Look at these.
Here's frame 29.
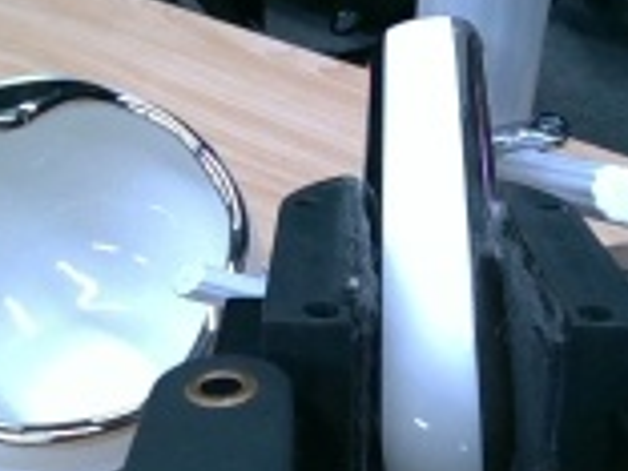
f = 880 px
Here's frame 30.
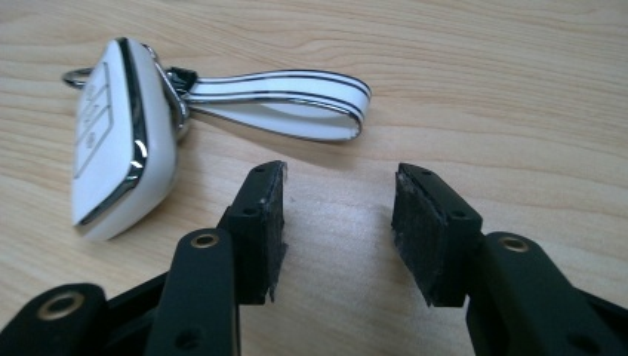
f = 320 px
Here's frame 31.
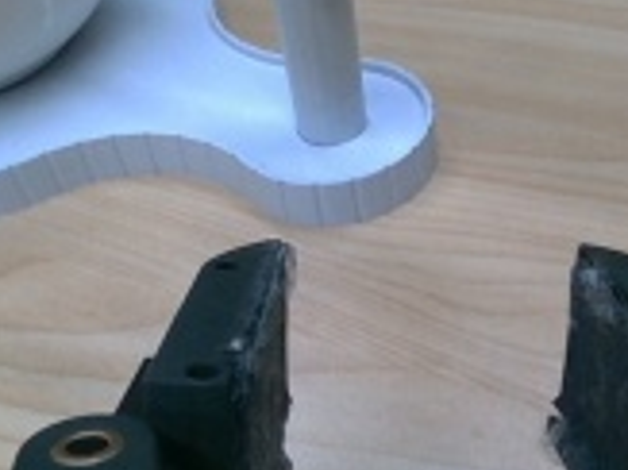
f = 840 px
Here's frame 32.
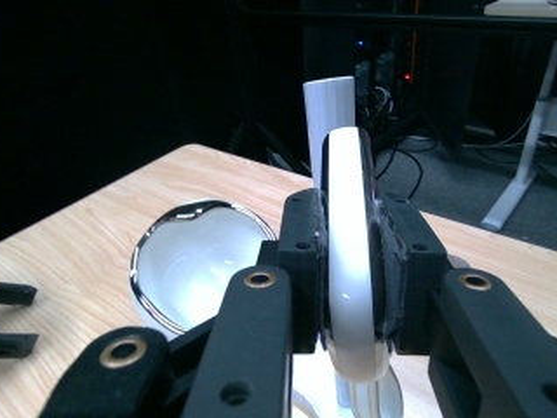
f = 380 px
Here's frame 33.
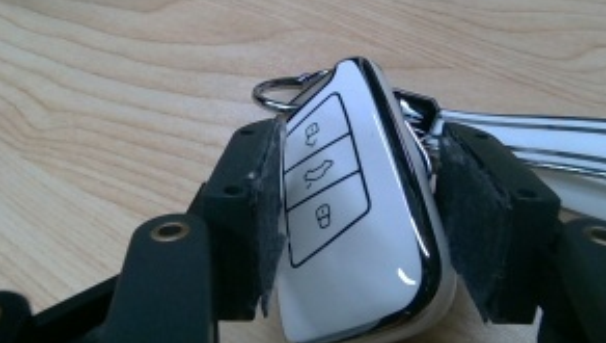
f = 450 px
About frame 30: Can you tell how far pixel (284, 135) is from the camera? about 13.0 centimetres
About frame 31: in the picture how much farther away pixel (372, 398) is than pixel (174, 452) about 11.1 centimetres
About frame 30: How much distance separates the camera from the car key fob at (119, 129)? about 9.7 centimetres
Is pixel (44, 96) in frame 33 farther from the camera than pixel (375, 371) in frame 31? no
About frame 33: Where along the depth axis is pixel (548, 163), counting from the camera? about 10.3 centimetres
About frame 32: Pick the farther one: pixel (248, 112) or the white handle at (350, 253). pixel (248, 112)
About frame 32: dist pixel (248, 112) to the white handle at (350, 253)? about 154.3 centimetres
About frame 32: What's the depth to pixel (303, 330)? about 8.2 centimetres
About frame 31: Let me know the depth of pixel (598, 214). about 21.8 centimetres
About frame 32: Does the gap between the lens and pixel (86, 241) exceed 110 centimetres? no
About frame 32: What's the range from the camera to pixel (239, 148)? about 164.7 centimetres
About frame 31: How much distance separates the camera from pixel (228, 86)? about 26.2 centimetres
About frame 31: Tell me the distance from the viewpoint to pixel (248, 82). about 26.2 centimetres
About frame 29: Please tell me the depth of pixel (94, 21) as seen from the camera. about 58.1 centimetres
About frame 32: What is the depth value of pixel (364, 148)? about 12.1 centimetres
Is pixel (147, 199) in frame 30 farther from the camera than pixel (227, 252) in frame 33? yes
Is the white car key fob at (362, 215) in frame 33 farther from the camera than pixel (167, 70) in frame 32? no
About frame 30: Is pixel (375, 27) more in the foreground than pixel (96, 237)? no
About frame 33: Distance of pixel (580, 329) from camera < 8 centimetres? yes
